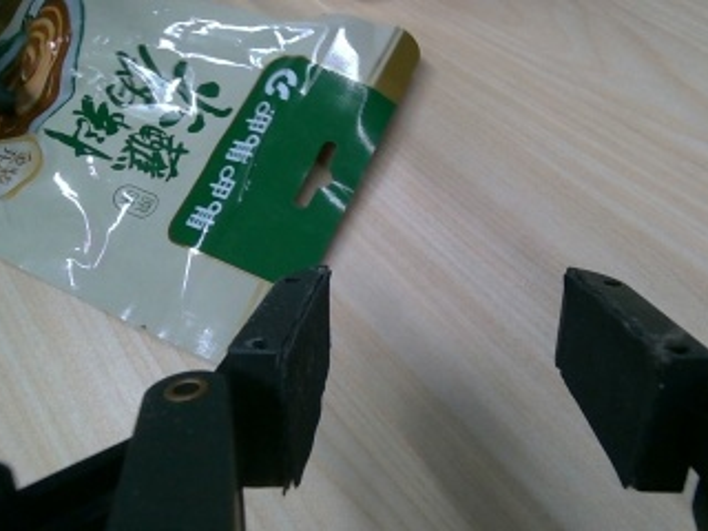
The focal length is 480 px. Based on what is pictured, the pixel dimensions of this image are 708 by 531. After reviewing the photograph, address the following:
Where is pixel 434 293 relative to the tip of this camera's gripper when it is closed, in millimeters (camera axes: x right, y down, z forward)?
(5, 2, 31)

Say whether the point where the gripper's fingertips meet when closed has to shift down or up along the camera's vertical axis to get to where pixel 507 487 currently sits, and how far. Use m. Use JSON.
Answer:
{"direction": "down", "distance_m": 0.049}

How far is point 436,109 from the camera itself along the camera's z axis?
171 mm

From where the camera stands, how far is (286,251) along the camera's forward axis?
0.15 m

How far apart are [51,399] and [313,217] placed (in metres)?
0.09

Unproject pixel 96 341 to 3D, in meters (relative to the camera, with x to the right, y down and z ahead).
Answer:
(-0.077, 0.023, 0.152)

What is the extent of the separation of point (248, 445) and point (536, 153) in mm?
131

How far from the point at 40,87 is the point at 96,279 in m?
0.08

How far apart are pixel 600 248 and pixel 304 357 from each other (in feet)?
0.34

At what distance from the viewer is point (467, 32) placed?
7.28 inches

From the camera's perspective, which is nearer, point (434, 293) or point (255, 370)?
point (255, 370)

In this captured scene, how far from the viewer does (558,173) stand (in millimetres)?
152

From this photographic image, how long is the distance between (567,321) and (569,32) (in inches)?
5.49

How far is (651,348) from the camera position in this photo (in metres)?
0.07

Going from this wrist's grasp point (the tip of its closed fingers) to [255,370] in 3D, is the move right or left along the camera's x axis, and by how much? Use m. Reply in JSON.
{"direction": "left", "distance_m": 0.033}

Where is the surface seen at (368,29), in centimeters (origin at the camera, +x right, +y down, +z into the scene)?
(0.6, -8.7, 17.7)

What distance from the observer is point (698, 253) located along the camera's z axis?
13.2 cm

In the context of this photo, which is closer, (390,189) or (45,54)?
(390,189)

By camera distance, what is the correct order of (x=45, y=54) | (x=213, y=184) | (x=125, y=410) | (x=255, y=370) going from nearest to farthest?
(x=255, y=370) → (x=125, y=410) → (x=213, y=184) → (x=45, y=54)

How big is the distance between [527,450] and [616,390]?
54 mm

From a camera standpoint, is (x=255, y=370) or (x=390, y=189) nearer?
(x=255, y=370)

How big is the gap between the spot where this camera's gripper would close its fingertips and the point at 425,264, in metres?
0.04

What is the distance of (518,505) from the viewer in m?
0.12

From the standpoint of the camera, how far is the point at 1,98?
18.3 centimetres

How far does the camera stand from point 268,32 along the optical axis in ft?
0.60

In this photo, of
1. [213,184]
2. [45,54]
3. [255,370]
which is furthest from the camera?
[45,54]

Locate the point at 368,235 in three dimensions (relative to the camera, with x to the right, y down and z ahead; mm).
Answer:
(5, -9, 153)
